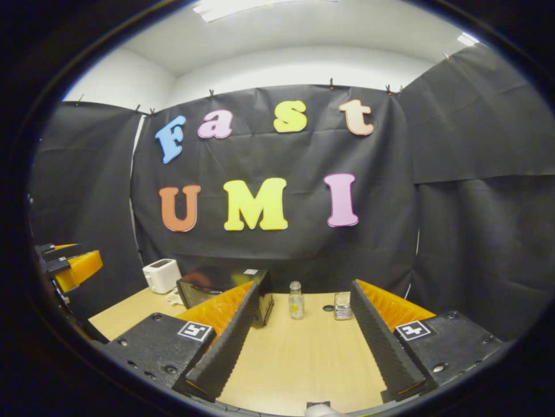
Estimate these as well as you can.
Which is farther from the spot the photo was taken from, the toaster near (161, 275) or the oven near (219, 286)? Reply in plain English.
That's the toaster.
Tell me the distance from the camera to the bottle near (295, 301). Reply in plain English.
About 0.61 m from the camera.
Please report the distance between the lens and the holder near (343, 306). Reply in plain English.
Maybe 0.58 m.
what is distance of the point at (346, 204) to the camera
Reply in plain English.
The depth is 0.90 m.
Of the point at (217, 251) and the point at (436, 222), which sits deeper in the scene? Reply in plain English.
The point at (217, 251).
